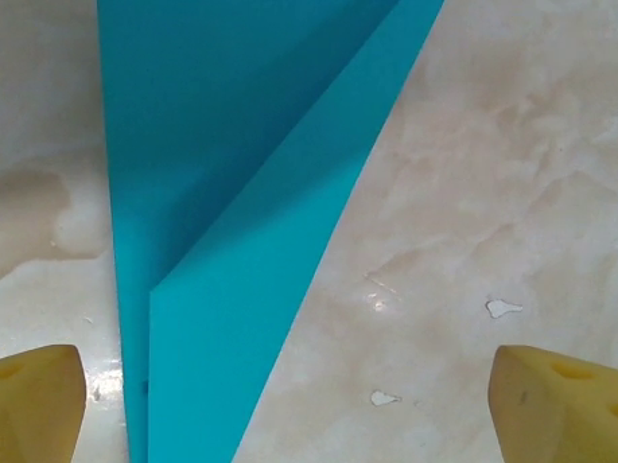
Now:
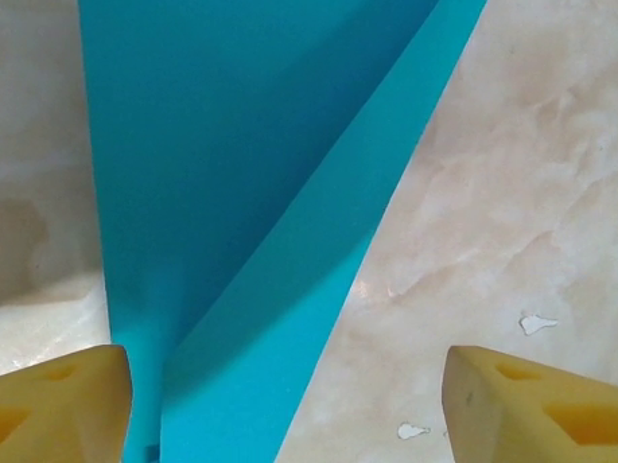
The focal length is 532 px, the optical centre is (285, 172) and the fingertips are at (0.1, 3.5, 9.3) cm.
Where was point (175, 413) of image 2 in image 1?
[161, 346]
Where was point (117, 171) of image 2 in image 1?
[126, 148]
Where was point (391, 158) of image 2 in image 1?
[351, 142]
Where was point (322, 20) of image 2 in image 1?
[294, 31]
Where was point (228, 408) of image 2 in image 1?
[211, 348]
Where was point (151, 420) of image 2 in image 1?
[143, 357]
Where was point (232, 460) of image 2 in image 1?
[214, 398]
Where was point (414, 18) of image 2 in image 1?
[371, 30]
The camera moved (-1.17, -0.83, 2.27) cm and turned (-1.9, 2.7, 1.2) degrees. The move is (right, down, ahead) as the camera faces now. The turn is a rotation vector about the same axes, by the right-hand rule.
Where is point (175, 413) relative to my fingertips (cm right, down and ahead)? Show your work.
Match in image 1: (161, 346)
Lens distortion: small
Without the rotation = (161, 346) rotated by (1.9, -2.7, -1.2) degrees = (139, 331)
Disparity in y = 331 − 413 = -82 px
Pixels from centre = 331 − 172 = 159 px
Depth = (focal length × move down − pixels from centre × move ahead) / disparity = (532 × (-0.83) − 159 × 2.27) / (-82) = (-441.56 − 360.93) / (-82) = -802.49 / (-82) = 9.8 cm
Right of the camera = (x − centre x) × depth / focal length = (175 − 285) × 9.8 / 532 = -2.0 cm
Down from the camera = (y − centre y) × depth / focal length = (413 − 172) × 9.8 / 532 = 4.4 cm
Offset = (right, down, depth) − fingertips = (-2.0, 4.4, 9.8) − (0.1, 3.5, 9.3) = (-2.1, 0.9, 0.5) cm
If I closed now, would that point be between the fingertips? maybe
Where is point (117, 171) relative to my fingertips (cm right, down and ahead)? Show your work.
Match in image 1: (126, 148)
Lens distortion: small
Without the rotation = (126, 148) rotated by (1.9, -2.7, -1.2) degrees = (97, 133)
Disparity in y = 133 − 171 = -38 px
Pixels from centre = 133 − 172 = -39 px
Depth = (focal length × move down − pixels from centre × move ahead) / disparity = (532 × (-0.83) − (-39) × 2.27) / (-38) = (-441.56 − (-88.53)) / (-38) = -353.03 / (-38) = 9.3 cm
Right of the camera = (x − centre x) × depth / focal length = (117 − 285) × 9.3 / 532 = -2.9 cm
Down from the camera = (y − centre y) × depth / focal length = (171 − 172) × 9.3 / 532 = 0.0 cm
Offset = (right, down, depth) − fingertips = (-2.9, 0.0, 9.3) − (0.1, 3.5, 9.3) = (-3.0, -3.5, 0.0) cm
If I closed now, would that point be between the fingertips? no
